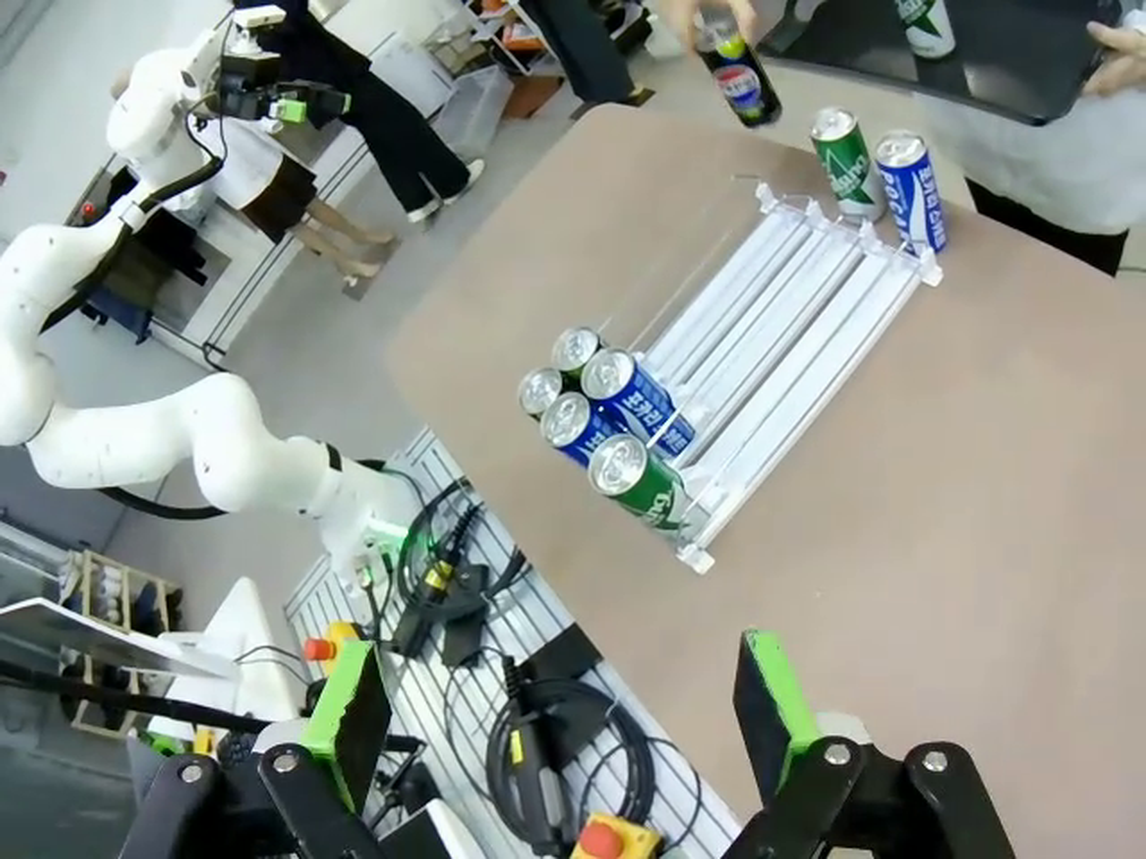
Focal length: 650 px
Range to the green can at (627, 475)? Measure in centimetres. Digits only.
50.4
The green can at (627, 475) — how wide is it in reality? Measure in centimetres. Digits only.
4.7
